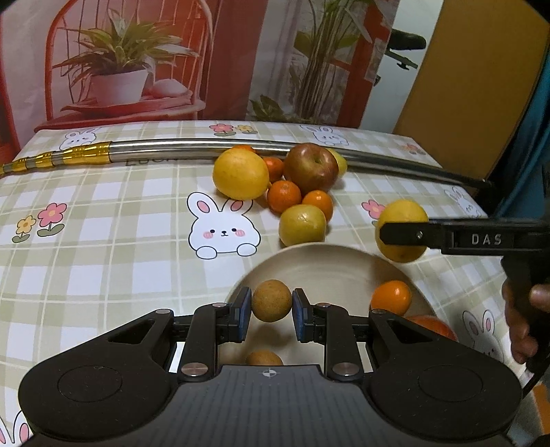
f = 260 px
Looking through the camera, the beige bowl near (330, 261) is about 9.1 inches away.
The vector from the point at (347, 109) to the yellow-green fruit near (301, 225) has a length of 25.2 inches.
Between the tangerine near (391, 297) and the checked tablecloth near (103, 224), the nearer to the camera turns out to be the tangerine.
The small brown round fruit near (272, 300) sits 5.8 inches from the camera.
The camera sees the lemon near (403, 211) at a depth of 7.8 inches.
